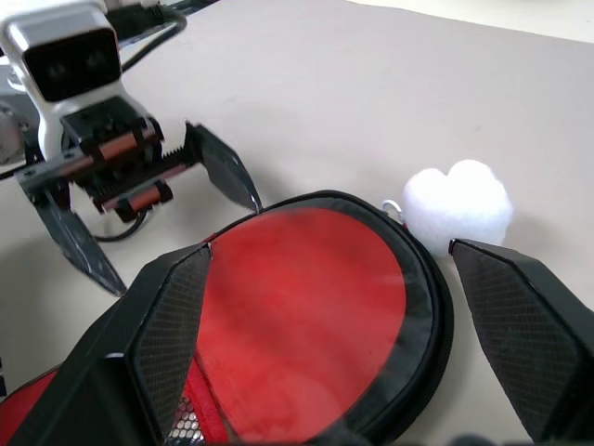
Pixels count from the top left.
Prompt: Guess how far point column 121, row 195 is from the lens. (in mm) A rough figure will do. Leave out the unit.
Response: 210

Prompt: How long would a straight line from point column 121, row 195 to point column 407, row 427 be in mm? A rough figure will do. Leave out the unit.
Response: 195

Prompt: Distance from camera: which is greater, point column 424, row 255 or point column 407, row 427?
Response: point column 424, row 255

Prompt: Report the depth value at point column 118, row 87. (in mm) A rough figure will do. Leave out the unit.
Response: 197

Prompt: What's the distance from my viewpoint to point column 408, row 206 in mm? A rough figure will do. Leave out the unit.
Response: 227

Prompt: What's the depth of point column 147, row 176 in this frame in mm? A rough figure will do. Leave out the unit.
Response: 217

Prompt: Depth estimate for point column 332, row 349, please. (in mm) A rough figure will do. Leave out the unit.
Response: 196

